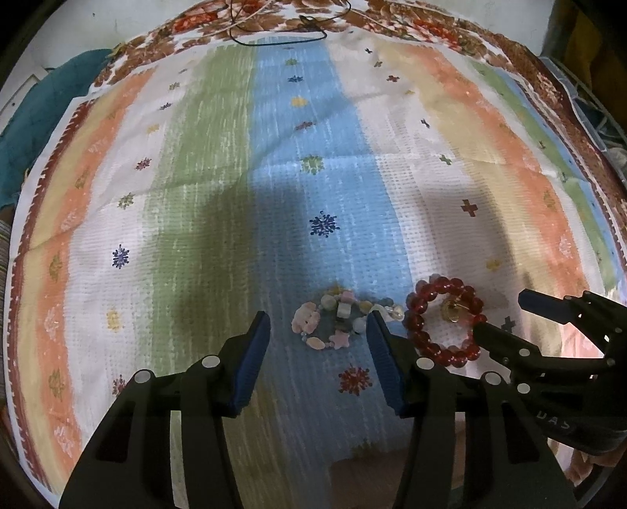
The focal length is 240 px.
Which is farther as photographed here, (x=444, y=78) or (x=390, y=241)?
(x=444, y=78)

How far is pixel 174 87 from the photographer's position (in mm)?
257

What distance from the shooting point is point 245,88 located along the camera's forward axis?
249 millimetres

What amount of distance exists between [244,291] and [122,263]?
0.12 metres

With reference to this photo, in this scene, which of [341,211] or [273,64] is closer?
[341,211]

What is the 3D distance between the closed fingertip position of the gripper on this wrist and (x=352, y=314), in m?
0.04

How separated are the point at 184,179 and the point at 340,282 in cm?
17.1

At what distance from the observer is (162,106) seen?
24.0 cm

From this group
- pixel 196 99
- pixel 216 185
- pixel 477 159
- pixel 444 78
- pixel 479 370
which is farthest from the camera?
pixel 444 78

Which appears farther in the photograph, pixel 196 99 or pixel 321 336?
pixel 196 99

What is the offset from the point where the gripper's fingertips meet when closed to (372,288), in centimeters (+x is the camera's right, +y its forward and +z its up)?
(3.9, 3.7, 1.3)

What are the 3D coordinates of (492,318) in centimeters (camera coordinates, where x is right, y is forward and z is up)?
(14.6, 15.8, -5.0)

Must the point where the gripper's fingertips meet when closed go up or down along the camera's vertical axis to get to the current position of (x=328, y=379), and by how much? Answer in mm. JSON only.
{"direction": "down", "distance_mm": 45}

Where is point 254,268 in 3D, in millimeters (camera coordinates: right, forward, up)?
(-45, 170, -7)

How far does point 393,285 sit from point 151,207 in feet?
0.72

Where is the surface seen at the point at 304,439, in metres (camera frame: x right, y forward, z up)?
(-0.009, 0.127, -0.121)

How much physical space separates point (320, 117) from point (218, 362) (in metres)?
0.24

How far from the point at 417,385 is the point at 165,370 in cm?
16.3

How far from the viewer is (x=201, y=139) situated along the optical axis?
214 millimetres

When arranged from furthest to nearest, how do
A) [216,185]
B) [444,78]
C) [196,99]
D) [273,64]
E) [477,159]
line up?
[444,78] → [273,64] → [196,99] → [477,159] → [216,185]

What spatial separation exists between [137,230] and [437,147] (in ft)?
1.02

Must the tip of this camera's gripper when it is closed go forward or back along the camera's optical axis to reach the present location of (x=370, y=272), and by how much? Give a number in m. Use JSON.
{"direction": "forward", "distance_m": 0.042}

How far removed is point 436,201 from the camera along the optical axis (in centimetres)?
19.4

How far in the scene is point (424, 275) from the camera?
17.1cm

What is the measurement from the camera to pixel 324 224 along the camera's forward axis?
184 mm

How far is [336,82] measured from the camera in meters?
0.26

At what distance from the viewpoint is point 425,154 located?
21.3 cm
